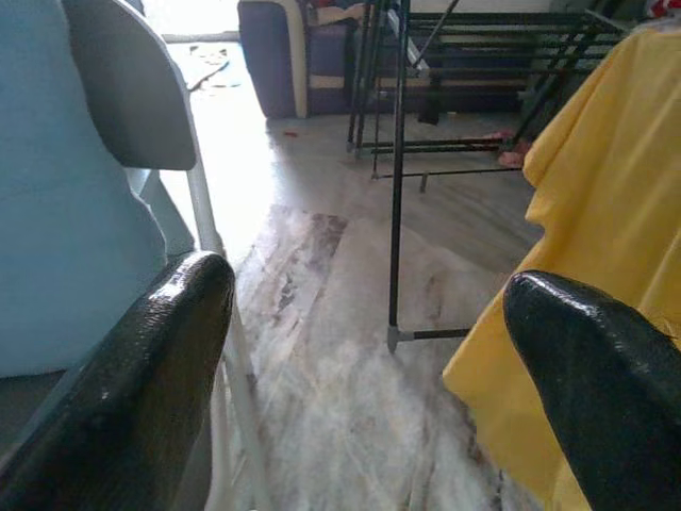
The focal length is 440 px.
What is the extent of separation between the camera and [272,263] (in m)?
1.067

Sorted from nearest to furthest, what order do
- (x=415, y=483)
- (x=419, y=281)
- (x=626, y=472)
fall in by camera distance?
(x=626, y=472)
(x=415, y=483)
(x=419, y=281)

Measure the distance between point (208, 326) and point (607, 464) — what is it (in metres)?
0.073

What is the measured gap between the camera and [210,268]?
0.293ft

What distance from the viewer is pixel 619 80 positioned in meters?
0.389

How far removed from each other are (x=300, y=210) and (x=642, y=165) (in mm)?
918

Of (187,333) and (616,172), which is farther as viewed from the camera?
(616,172)

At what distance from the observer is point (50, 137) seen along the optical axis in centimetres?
34.9

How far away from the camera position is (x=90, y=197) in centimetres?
37.3

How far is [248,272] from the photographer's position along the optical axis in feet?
3.430

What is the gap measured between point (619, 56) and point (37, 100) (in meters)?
0.497

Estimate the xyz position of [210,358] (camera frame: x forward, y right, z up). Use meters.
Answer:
(0.087, -0.026, -0.021)

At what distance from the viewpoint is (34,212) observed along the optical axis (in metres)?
0.362

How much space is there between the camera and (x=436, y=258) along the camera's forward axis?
108.0cm

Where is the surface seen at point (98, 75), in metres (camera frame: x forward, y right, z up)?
(0.393, -0.223, 0.163)

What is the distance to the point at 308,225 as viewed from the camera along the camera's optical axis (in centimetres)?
116.8

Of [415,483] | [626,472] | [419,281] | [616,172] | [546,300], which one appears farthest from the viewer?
[419,281]

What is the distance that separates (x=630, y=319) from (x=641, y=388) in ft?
0.046

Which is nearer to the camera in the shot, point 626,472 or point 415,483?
point 626,472

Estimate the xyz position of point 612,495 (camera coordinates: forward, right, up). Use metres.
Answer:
(0.066, 0.042, -0.038)

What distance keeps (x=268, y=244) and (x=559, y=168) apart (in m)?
0.794

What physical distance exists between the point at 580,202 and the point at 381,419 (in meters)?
0.532

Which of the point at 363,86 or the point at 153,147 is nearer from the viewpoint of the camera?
the point at 153,147
